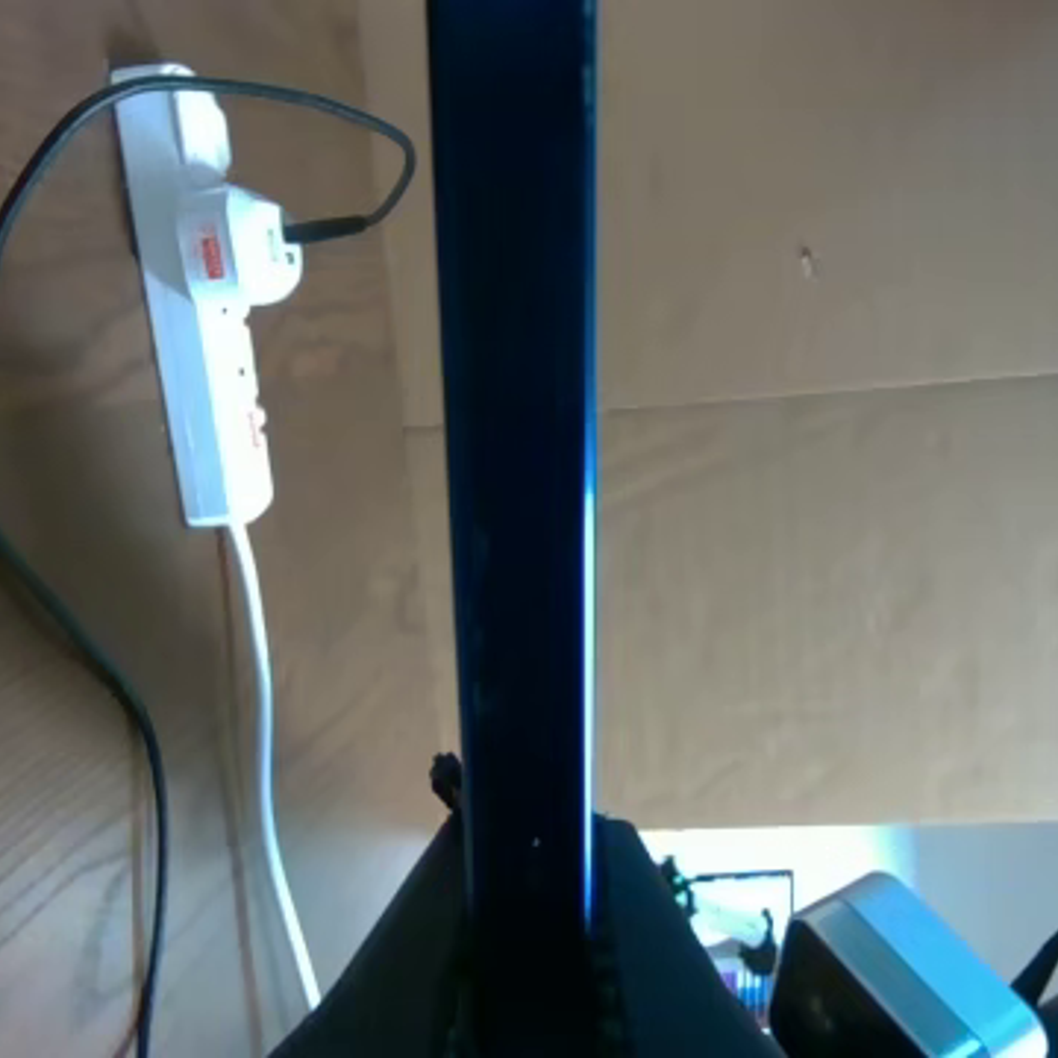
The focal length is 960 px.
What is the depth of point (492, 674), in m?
0.07
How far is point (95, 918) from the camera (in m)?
0.36
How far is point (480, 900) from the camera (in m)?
0.07
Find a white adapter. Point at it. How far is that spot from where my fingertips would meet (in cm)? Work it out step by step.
Where the fingertips would meet: pixel (541, 868), depth ≈ 9.5 cm
White adapter: pixel (221, 265), depth ≈ 41.2 cm
Forward = object depth - fingertip depth = 41.2 - 9.5 = 31.7 cm
Right of the fingertips ≈ -14.2 cm
Down from the fingertips ≈ -14.8 cm
Total distance = √(forward² + right² + down²) = √(31.7² + (-14.2)² + (-14.8)²) = 37.8 cm
